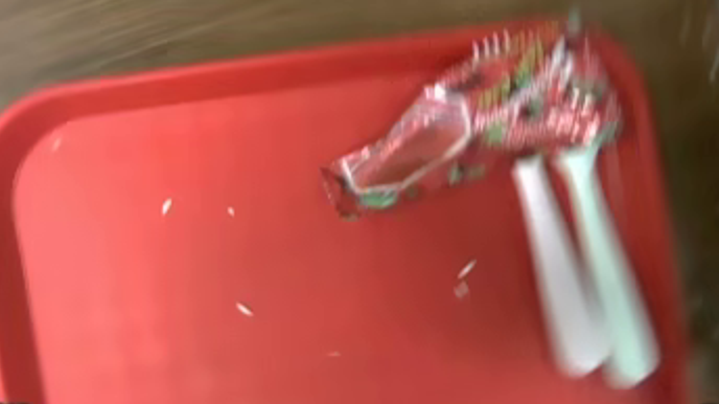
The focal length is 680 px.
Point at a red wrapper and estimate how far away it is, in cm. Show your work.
Location: (519, 103)
Opposite edges: (353, 150), (602, 70)
Apparent size = √((602 − 353)² + (150 − 70)²) = 262 px
Real size ≈ 11.6 cm
Depth = focal length × real size / apparent size = 680 × 11.6 / 262 = 30.1 cm
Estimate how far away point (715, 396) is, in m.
0.334
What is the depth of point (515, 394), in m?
0.317
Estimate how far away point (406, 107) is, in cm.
30.8
